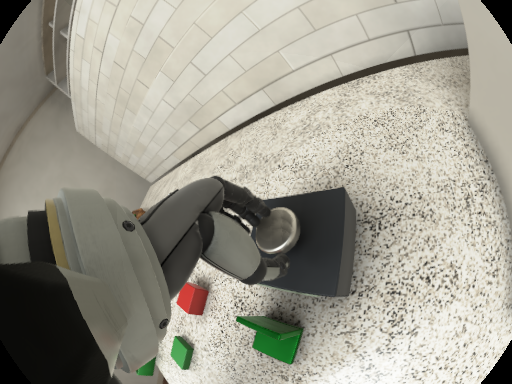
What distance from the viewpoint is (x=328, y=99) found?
36.3cm

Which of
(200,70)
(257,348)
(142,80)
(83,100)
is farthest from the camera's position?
(83,100)

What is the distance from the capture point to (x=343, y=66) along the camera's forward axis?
0.329 m

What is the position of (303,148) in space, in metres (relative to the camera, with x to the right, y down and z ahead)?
(0.094, -0.086, 0.337)

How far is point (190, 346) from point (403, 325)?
14.40 inches

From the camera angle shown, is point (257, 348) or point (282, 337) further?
point (257, 348)

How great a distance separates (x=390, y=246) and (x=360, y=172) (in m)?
0.116

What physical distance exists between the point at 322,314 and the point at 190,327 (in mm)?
282

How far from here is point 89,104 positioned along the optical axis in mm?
599

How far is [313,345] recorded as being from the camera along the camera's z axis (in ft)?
0.483

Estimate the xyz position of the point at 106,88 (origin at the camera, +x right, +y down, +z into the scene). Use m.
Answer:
(-0.678, -0.470, 0.505)

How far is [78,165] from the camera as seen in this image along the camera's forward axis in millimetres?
1135

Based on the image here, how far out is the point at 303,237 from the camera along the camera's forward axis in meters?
0.174

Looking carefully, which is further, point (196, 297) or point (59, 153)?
point (59, 153)

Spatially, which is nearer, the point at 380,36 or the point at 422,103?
the point at 422,103

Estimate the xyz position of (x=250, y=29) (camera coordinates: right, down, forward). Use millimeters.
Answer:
(-13, -391, 302)

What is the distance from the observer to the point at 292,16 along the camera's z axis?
0.252m

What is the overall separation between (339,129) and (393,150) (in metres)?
0.118

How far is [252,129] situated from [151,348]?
22.18 inches

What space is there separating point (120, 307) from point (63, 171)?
6.935 ft

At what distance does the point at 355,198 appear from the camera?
216mm

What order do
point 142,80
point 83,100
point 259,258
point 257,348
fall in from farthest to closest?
point 83,100
point 142,80
point 257,348
point 259,258

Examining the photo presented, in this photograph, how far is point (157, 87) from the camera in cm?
50.3
